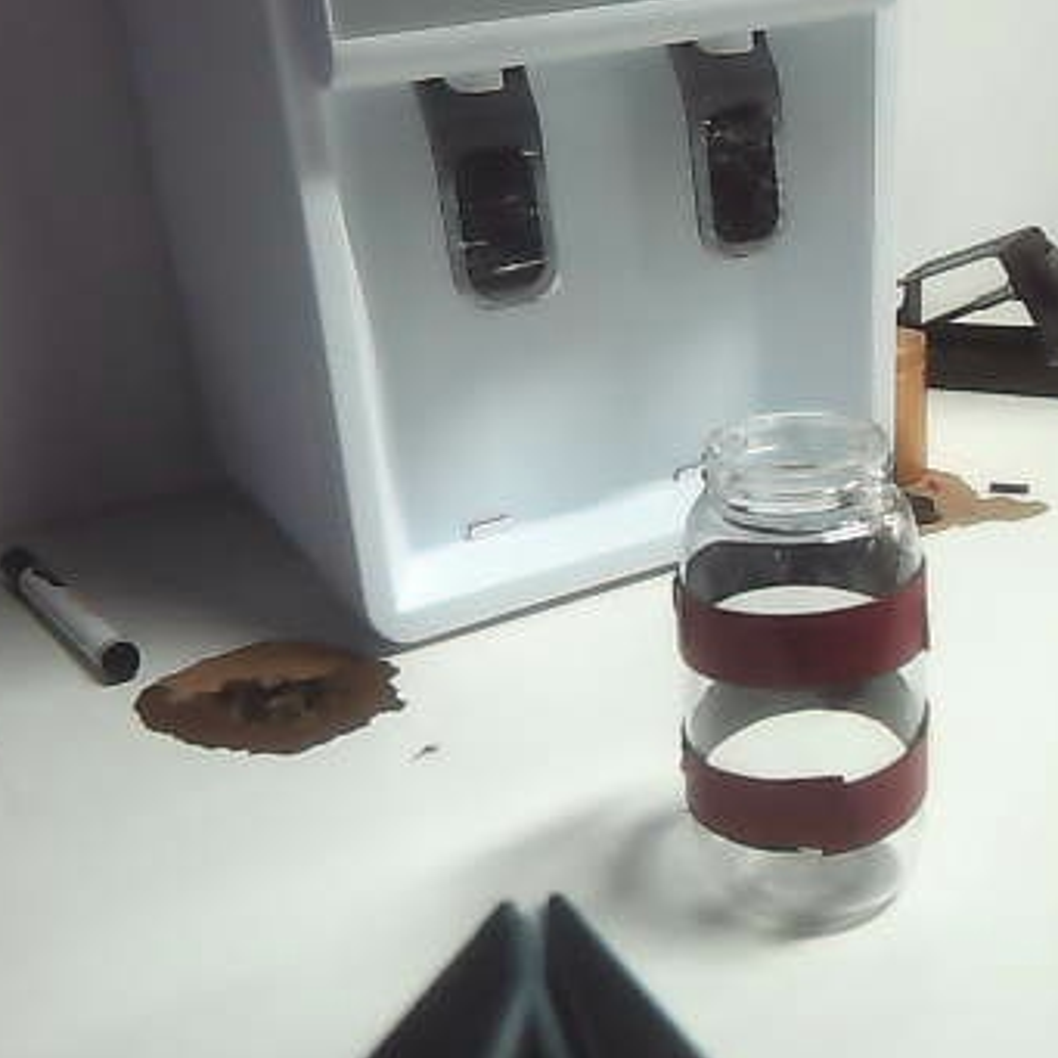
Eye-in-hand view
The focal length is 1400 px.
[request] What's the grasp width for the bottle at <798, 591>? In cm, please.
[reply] 5.9
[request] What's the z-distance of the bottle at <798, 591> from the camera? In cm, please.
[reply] 34.3
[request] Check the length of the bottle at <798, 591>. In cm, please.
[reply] 13.8
